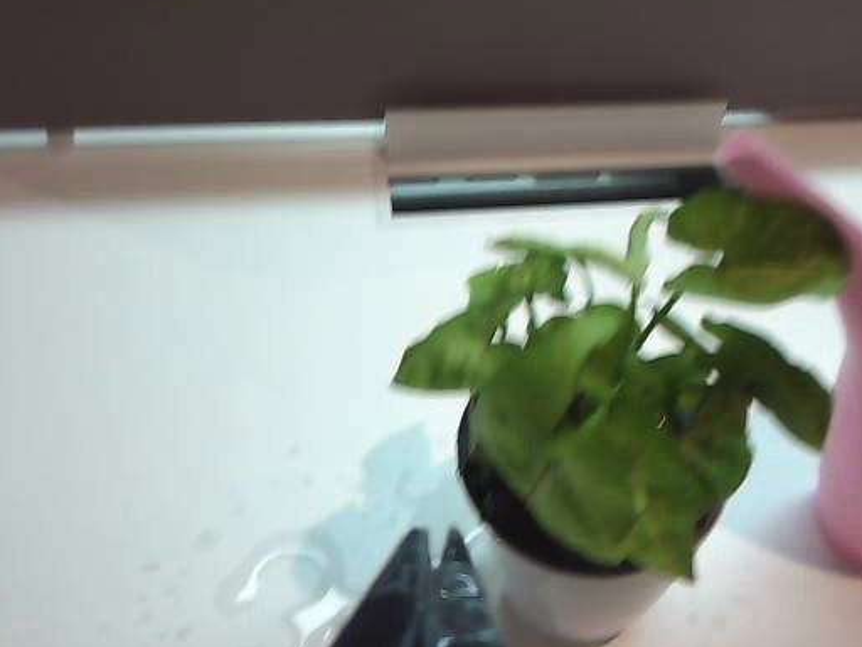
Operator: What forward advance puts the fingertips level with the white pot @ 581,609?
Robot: The white pot @ 581,609 is 186 mm ahead.
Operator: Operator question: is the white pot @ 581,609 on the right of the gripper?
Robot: Yes
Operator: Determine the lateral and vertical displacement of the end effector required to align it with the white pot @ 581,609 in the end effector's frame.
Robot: Move 43 mm right and 263 mm down.
